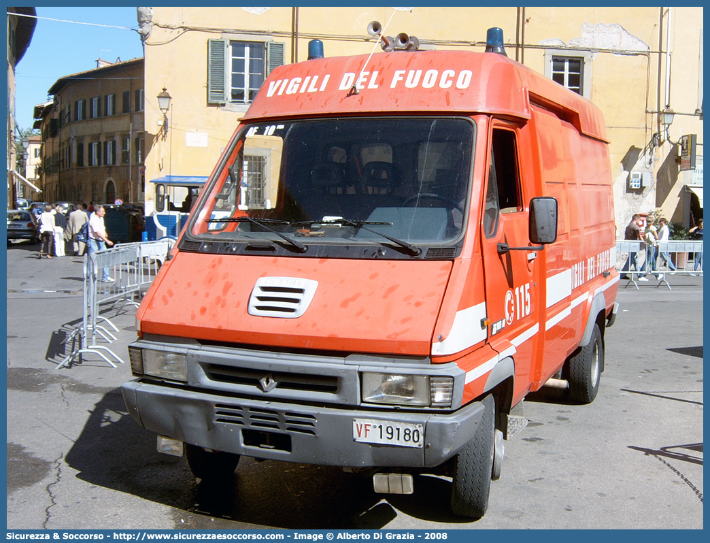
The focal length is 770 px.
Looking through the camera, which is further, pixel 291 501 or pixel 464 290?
pixel 291 501

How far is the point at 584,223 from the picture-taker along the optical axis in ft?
21.2

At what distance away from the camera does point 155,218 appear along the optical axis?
22.1 meters

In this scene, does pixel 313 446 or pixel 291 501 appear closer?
pixel 313 446

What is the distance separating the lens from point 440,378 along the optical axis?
3.70 m

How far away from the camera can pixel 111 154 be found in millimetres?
44156

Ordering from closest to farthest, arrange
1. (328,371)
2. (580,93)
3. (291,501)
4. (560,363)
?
1. (328,371)
2. (291,501)
3. (560,363)
4. (580,93)

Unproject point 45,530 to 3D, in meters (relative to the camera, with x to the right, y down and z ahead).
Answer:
(-1.69, 1.42, 4.21)

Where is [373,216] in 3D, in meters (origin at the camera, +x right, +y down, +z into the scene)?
(0.11, -0.31, 4.42)

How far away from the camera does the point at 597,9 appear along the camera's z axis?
22812mm

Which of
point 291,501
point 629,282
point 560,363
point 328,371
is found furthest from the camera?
point 629,282

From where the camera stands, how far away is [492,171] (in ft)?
15.0

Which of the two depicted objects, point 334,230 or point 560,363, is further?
point 560,363

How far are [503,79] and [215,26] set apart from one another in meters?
18.6

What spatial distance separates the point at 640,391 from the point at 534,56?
17.1 meters

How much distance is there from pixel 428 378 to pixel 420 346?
157mm

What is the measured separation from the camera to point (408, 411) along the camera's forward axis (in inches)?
149

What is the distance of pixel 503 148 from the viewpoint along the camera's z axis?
479 cm

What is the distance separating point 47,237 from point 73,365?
1843 cm

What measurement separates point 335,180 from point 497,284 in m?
1.17

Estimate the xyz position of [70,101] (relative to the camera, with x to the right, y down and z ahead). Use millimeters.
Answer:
(-17985, -10722, 48688)

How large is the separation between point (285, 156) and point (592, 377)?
12.1 feet

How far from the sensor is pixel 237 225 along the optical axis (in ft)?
15.2
